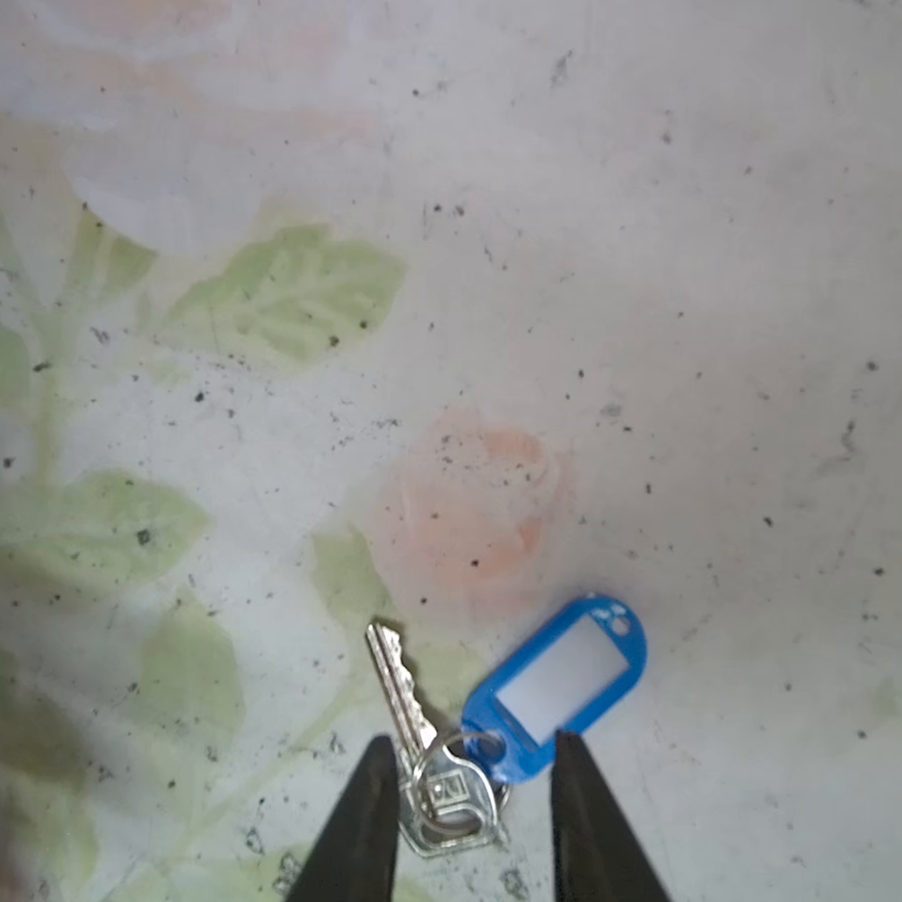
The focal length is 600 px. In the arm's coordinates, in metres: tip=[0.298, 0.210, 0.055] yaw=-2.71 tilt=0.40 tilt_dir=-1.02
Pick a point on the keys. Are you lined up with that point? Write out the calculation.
Keys: at (449, 784)
Going straight down, the gripper lands at: (476, 637)
Offset right in the image: about -0.007 m
Offset up in the image: about -0.033 m
Image right, in the arm's axes = (cos(yaw), sin(yaw)) = (cos(-2.71), sin(-2.71)) = (-0.908, -0.418)
Image up, in the arm's axes = (-sin(yaw), cos(yaw)) = (0.418, -0.908)
Move = offset right * image right + offset up * image up = -0.007 * (-0.908, -0.418) + (-0.033) * (0.418, -0.908) = (-0.007, 0.033) m
Target = tip + move = (0.298, 0.210) + (-0.007, 0.033) = (0.291, 0.243) m
Distance to move = sqrt((-0.007)^2 + 0.033^2) = 0.034 m
Lined up (within 0.02 m)? 0.034 >= 0.02, so no
